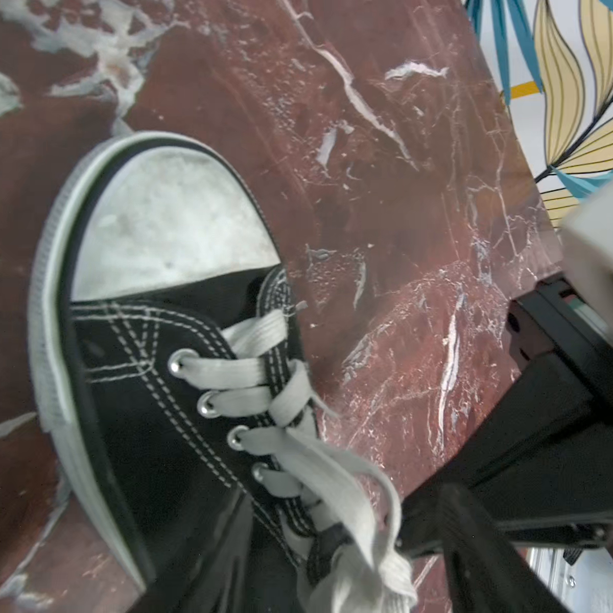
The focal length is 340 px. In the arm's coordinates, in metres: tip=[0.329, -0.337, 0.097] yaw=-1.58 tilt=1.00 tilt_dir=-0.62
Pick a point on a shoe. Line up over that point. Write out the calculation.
Shoe: at (177, 399)
Going straight down, the gripper lands at: (284, 483)
Error right in the image ≈ -0.033 m
Error up in the image ≈ 0.027 m
Image right, in the arm's axes = (cos(yaw), sin(yaw)) = (cos(-1.58), sin(-1.58)) = (-0.009, -1.000)
Image up, in the arm's axes = (-sin(yaw), cos(yaw)) = (1.000, -0.009)
Move = error right × image right + error up × image up = -0.033 × (-0.009, -1.000) + 0.027 × (1.000, -0.009) = (0.027, 0.033) m
Goal = tip + move = (0.329, -0.337) + (0.027, 0.033) = (0.356, -0.304) m
Distance to move = √(0.027² + 0.033²) = 0.043 m
Lined up before the move (within 0.02 m)? 0.043 ≥ 0.02, so no
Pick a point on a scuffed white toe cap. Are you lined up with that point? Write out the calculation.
Scuffed white toe cap: at (177, 228)
Going straight down, the gripper lands at: (284, 483)
Error right in the image ≈ -0.044 m
Error up in the image ≈ 0.077 m
Image right, in the arm's axes = (cos(yaw), sin(yaw)) = (cos(-1.58), sin(-1.58)) = (-0.009, -1.000)
Image up, in the arm's axes = (-sin(yaw), cos(yaw)) = (1.000, -0.009)
Move = error right × image right + error up × image up = -0.044 × (-0.009, -1.000) + 0.077 × (1.000, -0.009) = (0.077, 0.043) m
Goal = tip + move = (0.329, -0.337) + (0.077, 0.043) = (0.406, -0.294) m
Distance to move = √(0.077² + 0.043²) = 0.088 m
Lined up (within 0.02 m)? 0.088 ≥ 0.02, so no
